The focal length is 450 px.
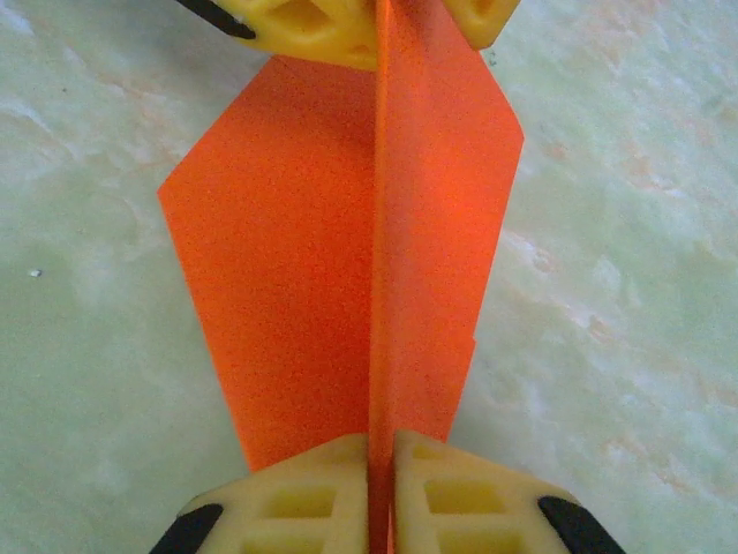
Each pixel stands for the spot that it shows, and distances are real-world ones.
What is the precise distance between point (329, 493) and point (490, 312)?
0.090 m

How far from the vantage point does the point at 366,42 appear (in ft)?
0.285

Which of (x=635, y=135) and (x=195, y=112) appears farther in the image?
(x=635, y=135)

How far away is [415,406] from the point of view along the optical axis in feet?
0.383

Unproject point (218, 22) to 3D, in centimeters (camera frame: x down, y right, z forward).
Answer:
(-4.8, -2.9, 8.4)

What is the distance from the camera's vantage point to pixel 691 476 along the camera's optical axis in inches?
5.85

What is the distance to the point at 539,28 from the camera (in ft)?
0.743

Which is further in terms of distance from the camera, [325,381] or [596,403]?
[596,403]

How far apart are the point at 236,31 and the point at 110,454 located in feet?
0.295

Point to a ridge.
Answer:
(381,231)

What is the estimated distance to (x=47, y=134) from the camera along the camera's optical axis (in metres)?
0.115

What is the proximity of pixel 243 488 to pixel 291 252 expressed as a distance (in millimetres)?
68

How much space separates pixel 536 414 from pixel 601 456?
0.026m

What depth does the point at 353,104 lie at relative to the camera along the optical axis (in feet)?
0.501

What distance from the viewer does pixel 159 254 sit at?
11.4 cm

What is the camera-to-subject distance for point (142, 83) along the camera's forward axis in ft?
0.431

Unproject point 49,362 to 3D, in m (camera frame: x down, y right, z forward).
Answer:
(0.018, -0.070, 0.096)

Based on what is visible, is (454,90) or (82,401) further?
(454,90)
